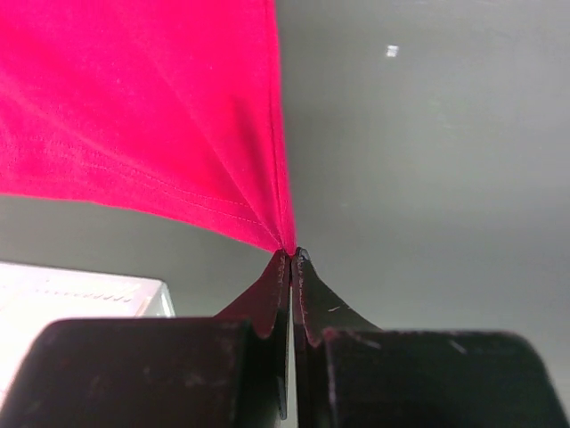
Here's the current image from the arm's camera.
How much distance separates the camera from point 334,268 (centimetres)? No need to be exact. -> 19 centimetres
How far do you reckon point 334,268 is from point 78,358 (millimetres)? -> 163 millimetres
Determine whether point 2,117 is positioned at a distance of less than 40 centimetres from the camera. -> yes
